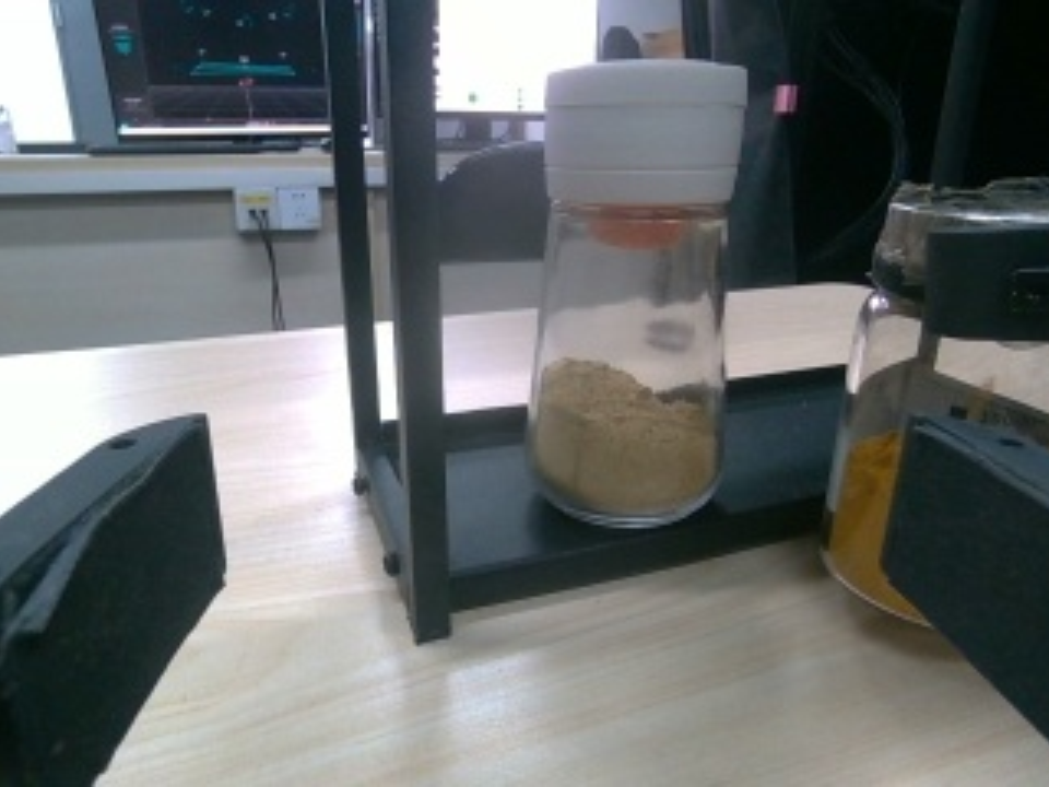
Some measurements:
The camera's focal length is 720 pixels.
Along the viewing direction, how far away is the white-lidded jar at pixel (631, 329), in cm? 20.8 centimetres
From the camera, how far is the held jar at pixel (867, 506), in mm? 195 millimetres
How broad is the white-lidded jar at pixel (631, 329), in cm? 5.4 centimetres
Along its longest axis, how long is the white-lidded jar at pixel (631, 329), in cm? 13.5 centimetres
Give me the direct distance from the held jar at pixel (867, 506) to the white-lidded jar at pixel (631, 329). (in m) 0.081 metres
